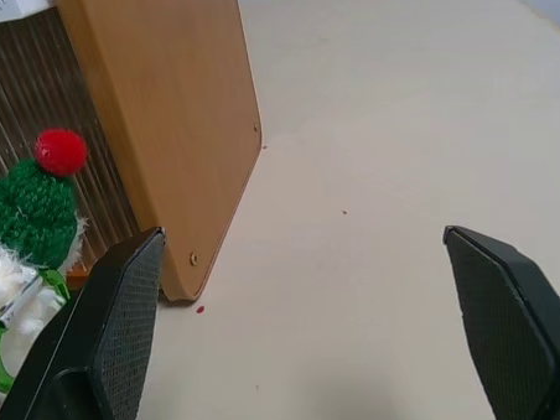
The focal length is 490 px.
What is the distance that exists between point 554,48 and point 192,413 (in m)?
0.394

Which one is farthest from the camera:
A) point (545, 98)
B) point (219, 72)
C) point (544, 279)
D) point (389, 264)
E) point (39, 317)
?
point (545, 98)

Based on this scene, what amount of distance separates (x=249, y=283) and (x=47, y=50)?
0.129 metres

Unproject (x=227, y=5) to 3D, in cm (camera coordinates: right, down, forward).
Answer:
(-3.2, -12.3, 29.4)

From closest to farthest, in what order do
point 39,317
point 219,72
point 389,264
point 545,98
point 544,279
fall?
point 544,279 < point 39,317 < point 389,264 < point 219,72 < point 545,98

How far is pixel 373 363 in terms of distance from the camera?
184 millimetres

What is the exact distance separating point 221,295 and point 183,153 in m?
0.068

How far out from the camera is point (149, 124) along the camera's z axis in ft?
0.611

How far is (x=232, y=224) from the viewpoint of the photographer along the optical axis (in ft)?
0.883

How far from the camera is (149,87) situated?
18.8 centimetres

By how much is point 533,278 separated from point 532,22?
0.455 m

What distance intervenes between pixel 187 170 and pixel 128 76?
0.057 m

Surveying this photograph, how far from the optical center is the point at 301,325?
0.676 ft

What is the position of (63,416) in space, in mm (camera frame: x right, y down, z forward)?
(-30, 29, 66)

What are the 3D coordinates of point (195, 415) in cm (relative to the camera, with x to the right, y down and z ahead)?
(-3.1, 7.6, 17.7)

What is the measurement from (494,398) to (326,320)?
123 millimetres

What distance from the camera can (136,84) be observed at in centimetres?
17.8

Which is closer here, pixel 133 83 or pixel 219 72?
pixel 133 83

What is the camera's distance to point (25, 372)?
65 mm

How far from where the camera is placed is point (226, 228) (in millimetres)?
265

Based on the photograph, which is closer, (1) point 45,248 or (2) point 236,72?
(1) point 45,248

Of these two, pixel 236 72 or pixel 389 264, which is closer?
pixel 389 264

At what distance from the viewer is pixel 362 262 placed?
233mm
